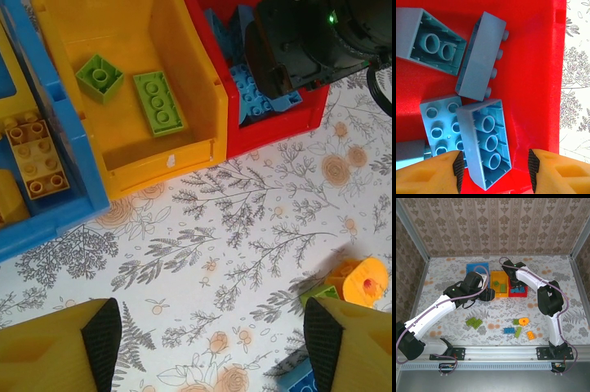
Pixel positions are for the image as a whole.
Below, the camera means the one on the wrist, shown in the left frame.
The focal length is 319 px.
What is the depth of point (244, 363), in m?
0.298
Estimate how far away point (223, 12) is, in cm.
35.1
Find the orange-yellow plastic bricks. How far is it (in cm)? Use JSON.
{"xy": [36, 160], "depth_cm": 26.1}
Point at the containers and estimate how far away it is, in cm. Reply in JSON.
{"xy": [162, 167], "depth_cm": 27.5}
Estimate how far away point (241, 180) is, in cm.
33.9
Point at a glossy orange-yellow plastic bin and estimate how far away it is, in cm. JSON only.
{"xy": [146, 160], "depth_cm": 26.6}
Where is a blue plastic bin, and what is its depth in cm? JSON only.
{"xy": [14, 241], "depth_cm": 21.6}
